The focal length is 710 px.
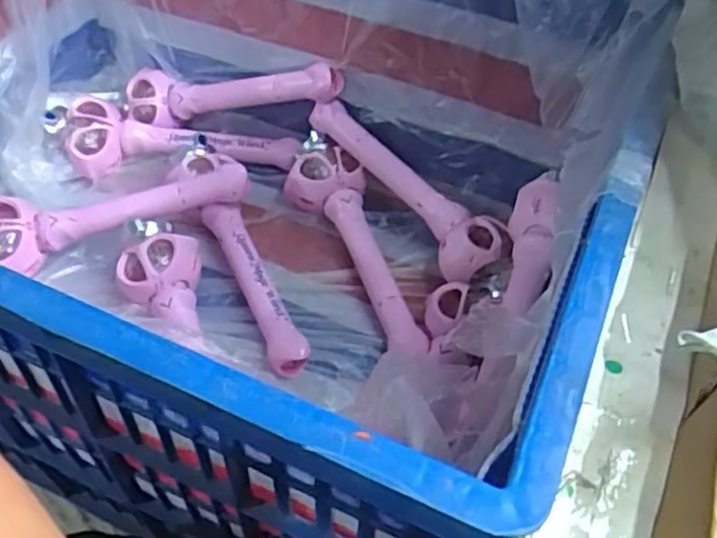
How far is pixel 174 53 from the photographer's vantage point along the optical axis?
1006mm

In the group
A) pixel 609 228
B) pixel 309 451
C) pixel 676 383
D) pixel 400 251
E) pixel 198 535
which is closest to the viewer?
pixel 309 451

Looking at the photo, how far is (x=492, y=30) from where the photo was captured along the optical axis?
77.2 centimetres

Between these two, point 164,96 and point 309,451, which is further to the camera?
point 164,96

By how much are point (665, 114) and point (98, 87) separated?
85.8 centimetres

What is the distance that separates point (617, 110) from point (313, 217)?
1.569 feet

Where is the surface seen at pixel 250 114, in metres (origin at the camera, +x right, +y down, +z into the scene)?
(-0.151, -0.215, 0.995)

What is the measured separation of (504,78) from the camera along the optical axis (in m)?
0.816

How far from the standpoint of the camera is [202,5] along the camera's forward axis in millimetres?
926

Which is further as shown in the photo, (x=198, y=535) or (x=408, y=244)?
(x=408, y=244)

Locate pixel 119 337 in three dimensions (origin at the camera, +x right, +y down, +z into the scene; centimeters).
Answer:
(-12.3, 3.5, 36.8)

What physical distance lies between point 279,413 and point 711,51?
368 millimetres

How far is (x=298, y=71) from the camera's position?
907 millimetres

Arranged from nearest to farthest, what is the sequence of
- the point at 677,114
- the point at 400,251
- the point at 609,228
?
the point at 609,228
the point at 677,114
the point at 400,251

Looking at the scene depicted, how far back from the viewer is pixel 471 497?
319mm

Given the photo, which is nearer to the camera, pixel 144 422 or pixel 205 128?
pixel 144 422

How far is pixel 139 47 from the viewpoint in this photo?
1014mm

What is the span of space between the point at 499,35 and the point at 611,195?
1.280 ft

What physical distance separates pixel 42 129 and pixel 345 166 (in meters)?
0.416

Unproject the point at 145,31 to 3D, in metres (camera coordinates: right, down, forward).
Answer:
(-0.296, -0.330, 0.989)

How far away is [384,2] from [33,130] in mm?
510

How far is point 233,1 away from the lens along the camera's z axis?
0.904 metres

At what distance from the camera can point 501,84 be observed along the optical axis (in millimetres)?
822
